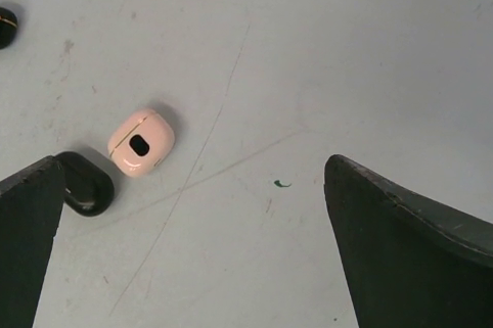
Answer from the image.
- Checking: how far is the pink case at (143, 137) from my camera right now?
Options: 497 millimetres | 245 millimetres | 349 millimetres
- 349 millimetres
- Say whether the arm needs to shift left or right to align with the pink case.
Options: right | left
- left
